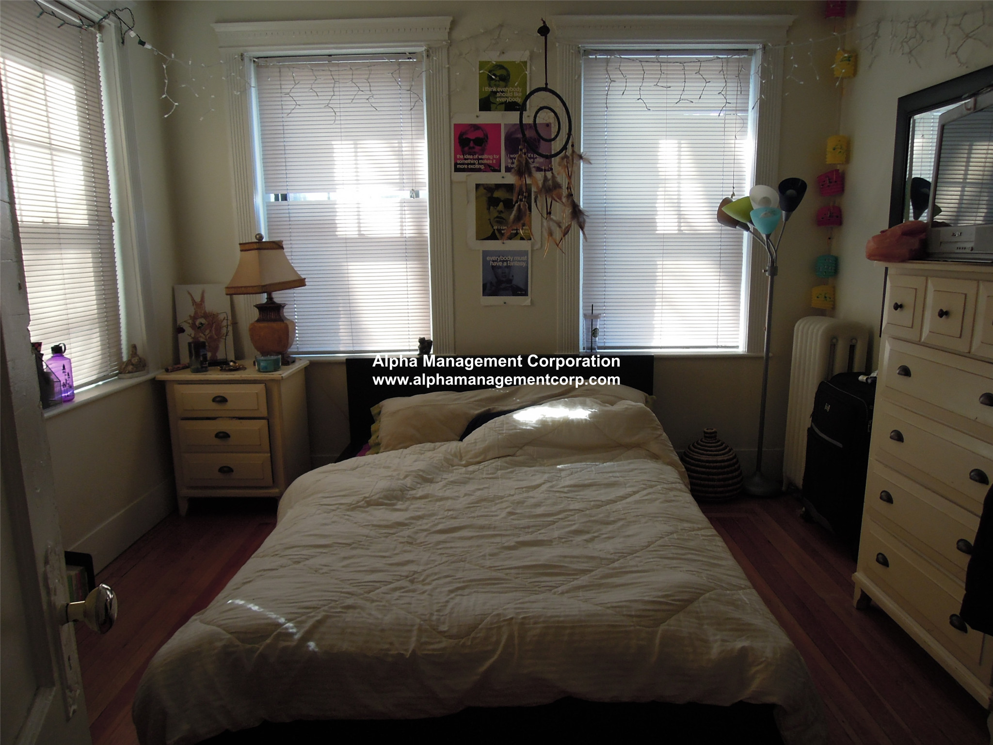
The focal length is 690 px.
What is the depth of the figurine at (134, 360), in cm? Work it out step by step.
Opposite edges: (133, 343), (133, 377)
Real size ≈ 15.7 cm
Apparent size = 377 - 343 = 34 px
Distance = focal length * real size / apparent size = 690 * 15.7 / 34 = 318.6 cm
